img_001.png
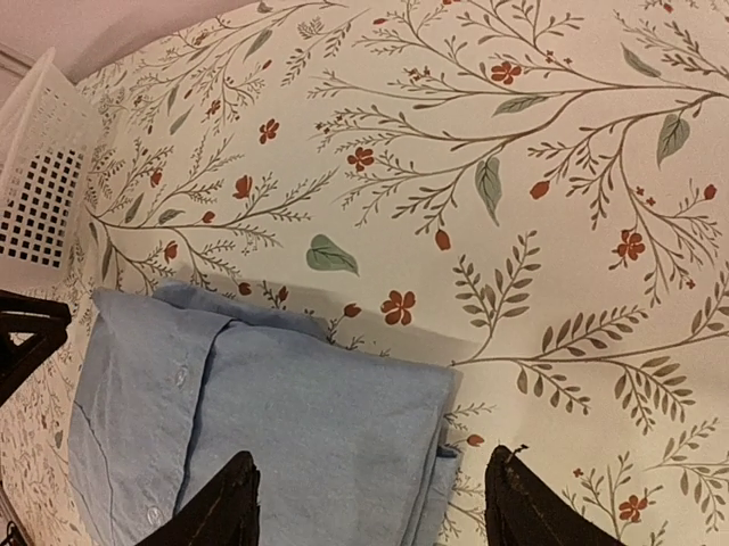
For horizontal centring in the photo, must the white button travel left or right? right
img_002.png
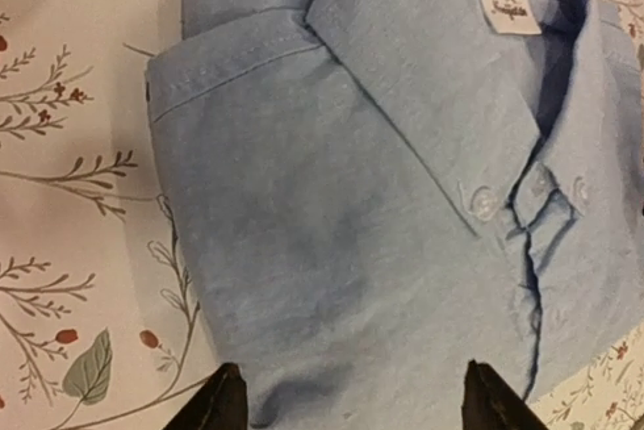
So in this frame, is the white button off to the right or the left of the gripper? right
